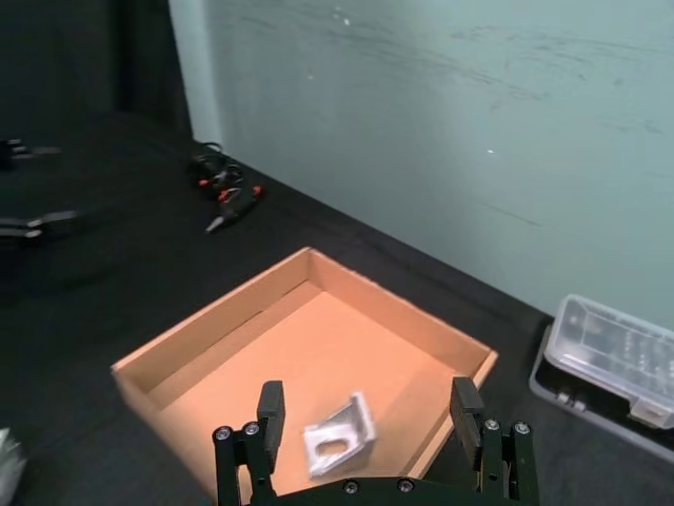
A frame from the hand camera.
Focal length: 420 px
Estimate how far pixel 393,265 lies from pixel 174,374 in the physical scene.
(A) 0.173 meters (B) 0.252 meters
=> B
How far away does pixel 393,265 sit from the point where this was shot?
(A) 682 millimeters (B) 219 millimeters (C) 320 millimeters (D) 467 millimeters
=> D
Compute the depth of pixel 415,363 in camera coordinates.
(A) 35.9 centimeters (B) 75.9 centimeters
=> A
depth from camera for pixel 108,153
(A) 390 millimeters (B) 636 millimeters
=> B
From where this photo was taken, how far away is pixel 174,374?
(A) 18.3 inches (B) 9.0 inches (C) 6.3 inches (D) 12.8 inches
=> D
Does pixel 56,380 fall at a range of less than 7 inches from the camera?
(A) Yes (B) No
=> B
